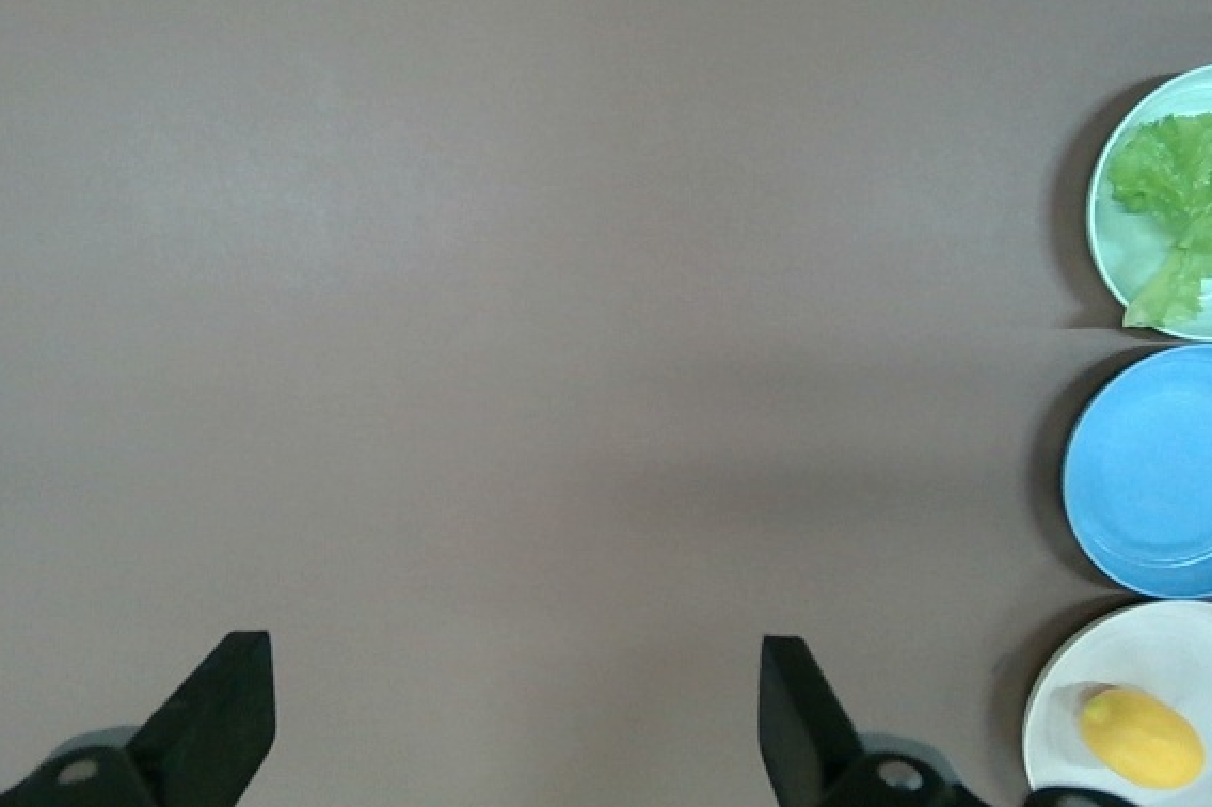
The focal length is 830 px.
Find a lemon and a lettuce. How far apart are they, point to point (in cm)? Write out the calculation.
Lemon: at (1138, 741), depth ≈ 61.9 cm
Lettuce: at (1185, 203), depth ≈ 59.6 cm
Offset in the image plane ≈ 40.2 cm
Depth offset = 61.9 - 59.6 = 2.3 cm
Distance = √(offset in the image plane² + depth offset²) = √(40.2² + 2.3²) = 40.3 cm
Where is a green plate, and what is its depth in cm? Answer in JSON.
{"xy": [1138, 250], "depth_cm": 61.8}
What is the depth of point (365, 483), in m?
0.641
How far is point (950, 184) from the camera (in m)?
0.617
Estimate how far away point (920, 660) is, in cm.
66.6
